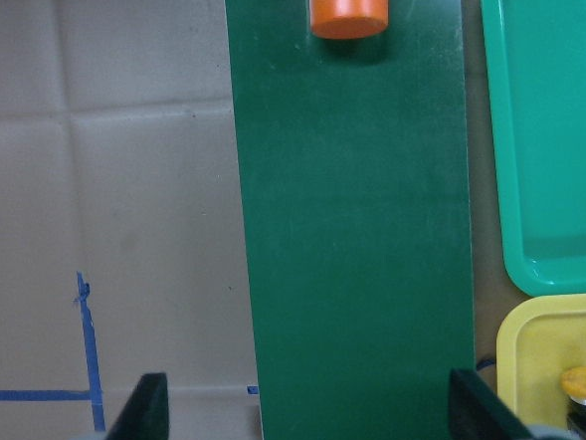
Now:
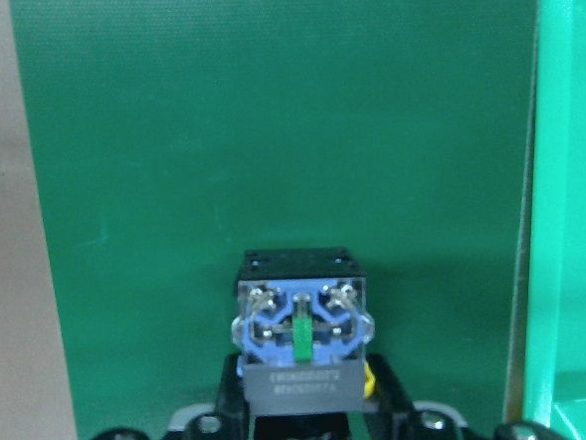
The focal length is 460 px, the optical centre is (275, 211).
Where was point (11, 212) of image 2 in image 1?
[198, 138]
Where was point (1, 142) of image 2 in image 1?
[195, 100]
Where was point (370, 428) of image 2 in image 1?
on the gripper
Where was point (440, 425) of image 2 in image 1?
on the gripper
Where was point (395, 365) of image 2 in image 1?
on the gripper
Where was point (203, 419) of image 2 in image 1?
on the gripper
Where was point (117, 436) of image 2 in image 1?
on the gripper
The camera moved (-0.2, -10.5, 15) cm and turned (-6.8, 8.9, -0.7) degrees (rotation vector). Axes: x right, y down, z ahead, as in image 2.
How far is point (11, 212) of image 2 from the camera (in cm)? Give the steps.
In image 1: (198, 138)
Lens distortion: small
Without the rotation = (198, 138) rotated by (6.8, -8.9, 0.7) degrees = (120, 75)
Parallax in y = 75 − 212 = -137 px
Pixels from centre = 75 − 211 = -136 px
Depth = (focal length × move down − pixels from centre × move ahead) / parallax = (460 × (-10.5) − (-136) × 15) / (-137) = (-4830 − (-2040)) / (-137) = -2790 / (-137) = 20.4 cm
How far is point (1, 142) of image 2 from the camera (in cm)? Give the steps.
In image 1: (195, 100)
Lens distortion: small
Without the rotation = (195, 100) rotated by (6.8, -8.9, 0.7) degrees = (116, 33)
Parallax in x = 116 − 1 = 115 px
Pixels from centre = 116 − 275 = -159 px
Depth = (focal length × move right − pixels from centre × move ahead) / parallax = (460 × (-0.2) − (-159) × 15) / 115 = (-92 − (-2385)) / 115 = 2293 / 115 = 19.9 cm
